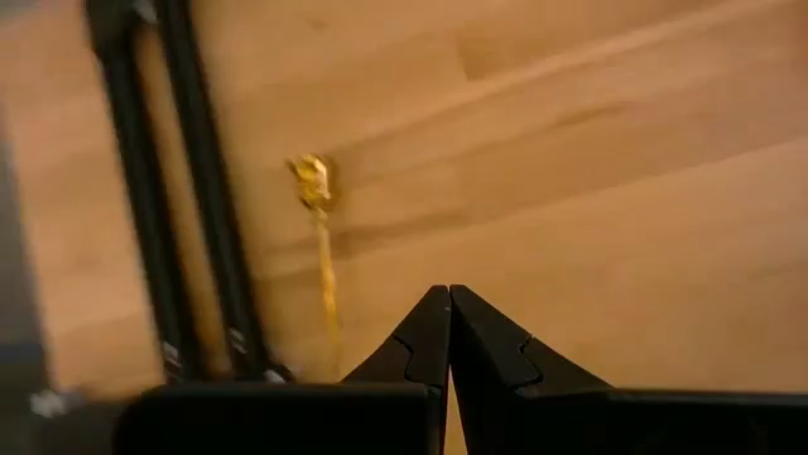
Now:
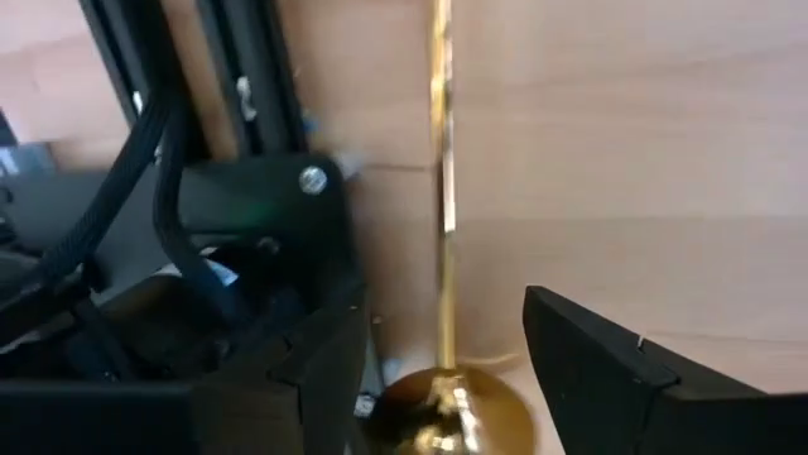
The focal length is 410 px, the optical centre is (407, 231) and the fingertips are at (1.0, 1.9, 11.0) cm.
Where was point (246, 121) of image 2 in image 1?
[240, 353]
